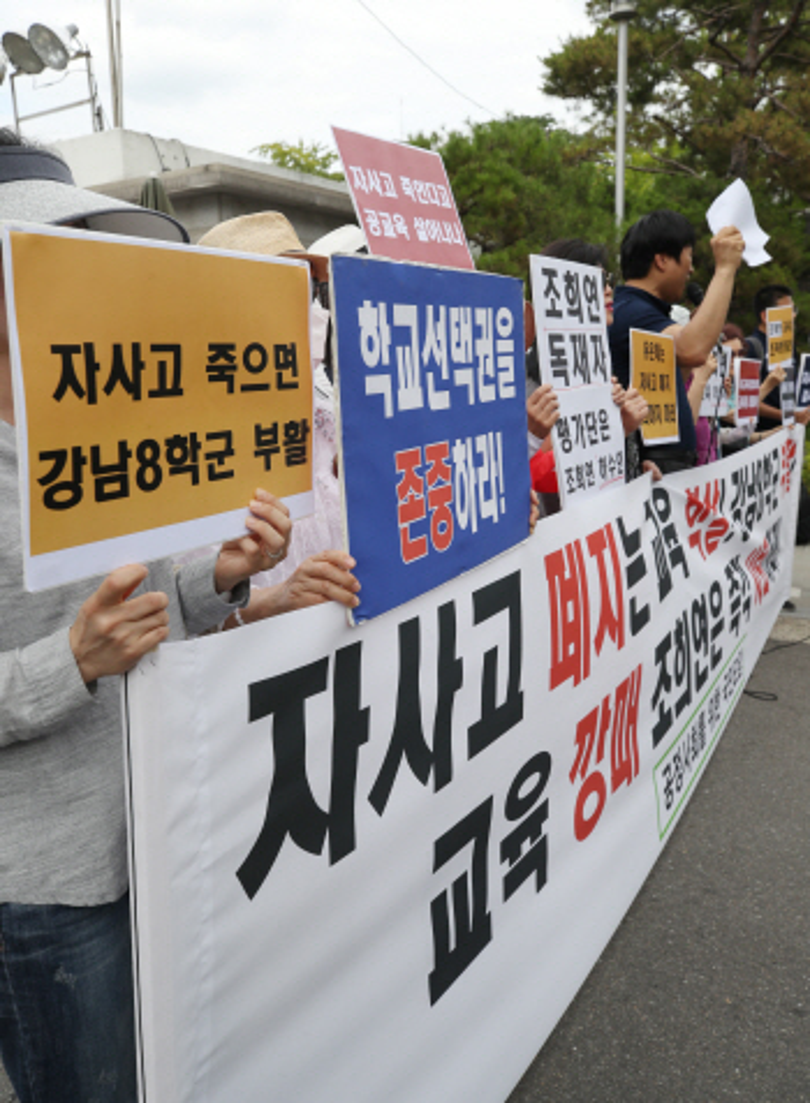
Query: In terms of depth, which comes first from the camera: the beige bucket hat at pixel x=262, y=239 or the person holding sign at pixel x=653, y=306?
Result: It looks like the beige bucket hat is nearer.
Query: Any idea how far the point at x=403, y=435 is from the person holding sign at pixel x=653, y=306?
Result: Approximately 196.5 cm.
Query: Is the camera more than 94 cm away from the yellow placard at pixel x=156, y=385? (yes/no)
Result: Yes.
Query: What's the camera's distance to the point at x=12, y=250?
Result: I'd estimate 199.5 cm.
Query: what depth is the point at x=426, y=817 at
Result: About 271.2 cm.
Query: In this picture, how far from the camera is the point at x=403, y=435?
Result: Roughly 261.2 cm from the viewpoint.
